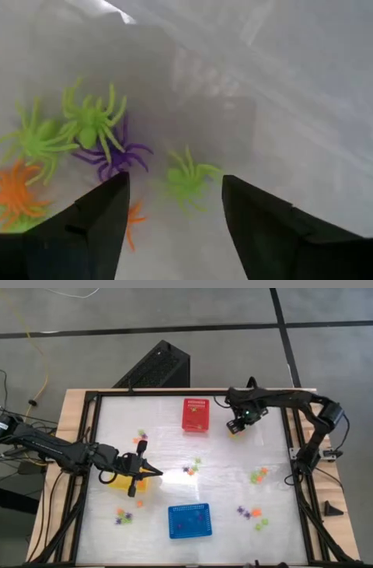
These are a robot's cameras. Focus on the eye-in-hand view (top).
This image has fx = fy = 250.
the spiders near (89, 124) left/right from fingers: 3.7 cm to the left
vertical aim offset for the spiders near (89, 124), gripper frame: 2.7 cm up
the spiders near (89, 124) distance to camera: 10.1 cm
